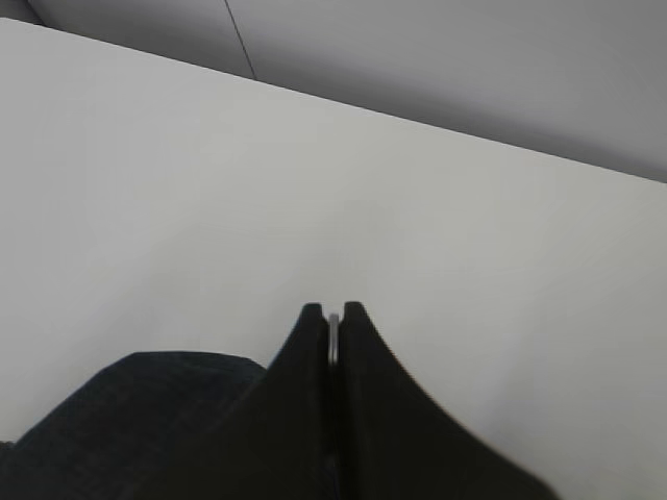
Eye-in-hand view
Checking: how far is the spot at pixel (x=461, y=386) from my camera right now? around 0.302 meters
Is the spot at pixel (x=499, y=108) further back in the scene than the spot at pixel (x=427, y=470)? (Y/N) Y
Let me know the depth of the spot at pixel (x=312, y=226). around 0.375 meters
What's the camera depth reading for the spot at pixel (x=476, y=79)? around 0.371 meters
What is the distance between the camera and the spot at pixel (x=424, y=169)? around 0.385 meters
Can you tell how far the spot at pixel (x=350, y=58) is from the camera? around 0.425 meters
The spot at pixel (x=350, y=58) to the spot at pixel (x=476, y=79), how far? around 0.110 meters
